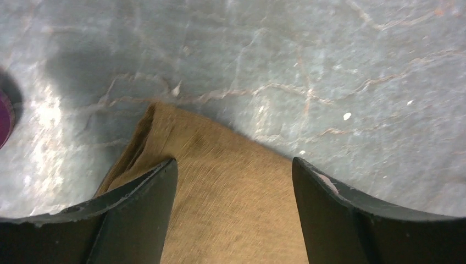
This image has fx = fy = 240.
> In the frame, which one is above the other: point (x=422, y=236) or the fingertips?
the fingertips
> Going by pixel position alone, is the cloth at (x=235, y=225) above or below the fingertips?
below
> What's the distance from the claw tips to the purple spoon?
11.1 cm
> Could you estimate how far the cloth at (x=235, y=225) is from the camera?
19.9 cm
